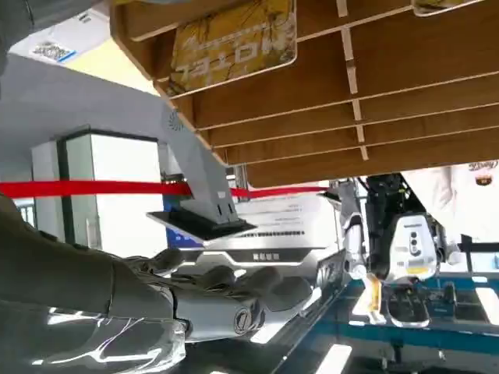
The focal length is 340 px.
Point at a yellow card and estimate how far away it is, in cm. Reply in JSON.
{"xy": [235, 43], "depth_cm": 13.6}
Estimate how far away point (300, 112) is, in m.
0.223
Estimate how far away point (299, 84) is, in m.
0.202
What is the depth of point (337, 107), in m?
0.214
